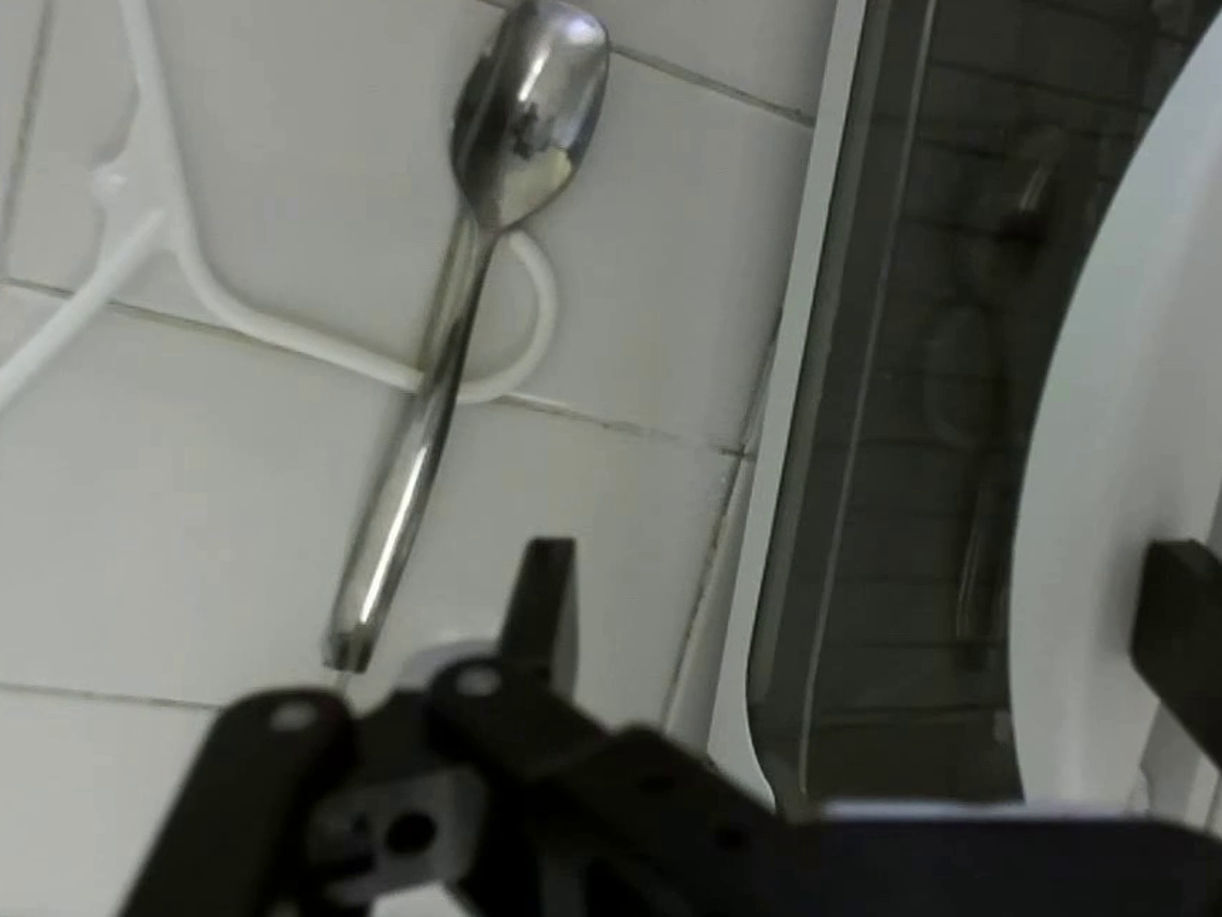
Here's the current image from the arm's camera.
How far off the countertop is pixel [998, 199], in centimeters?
6.6 centimetres
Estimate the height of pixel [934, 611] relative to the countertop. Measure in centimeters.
6.8 centimetres
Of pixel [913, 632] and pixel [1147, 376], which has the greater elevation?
pixel [1147, 376]
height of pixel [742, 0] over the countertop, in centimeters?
0.0 centimetres
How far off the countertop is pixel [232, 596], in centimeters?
0.0 centimetres
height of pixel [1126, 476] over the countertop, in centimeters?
20.1 centimetres
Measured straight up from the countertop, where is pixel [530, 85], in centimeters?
2.8 centimetres
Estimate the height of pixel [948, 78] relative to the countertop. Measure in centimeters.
6.9 centimetres
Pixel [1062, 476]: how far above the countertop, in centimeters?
19.3 centimetres
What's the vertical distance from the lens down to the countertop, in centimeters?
31.9 centimetres
